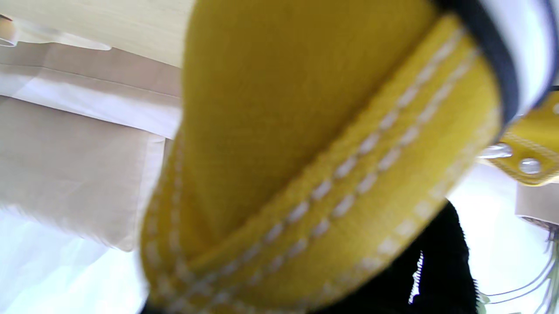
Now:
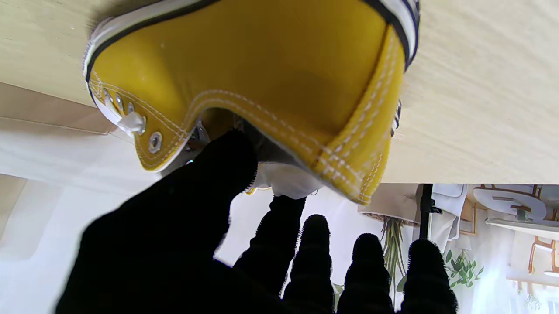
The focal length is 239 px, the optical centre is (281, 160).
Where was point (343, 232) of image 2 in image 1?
[497, 239]
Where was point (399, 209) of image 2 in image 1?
out of view
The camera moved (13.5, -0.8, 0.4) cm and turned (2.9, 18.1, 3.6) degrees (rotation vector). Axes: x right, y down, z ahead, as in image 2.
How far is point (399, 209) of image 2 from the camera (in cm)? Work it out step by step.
In image 1: out of view, so can't triangulate
Depth by eye ≈ 66.5 cm
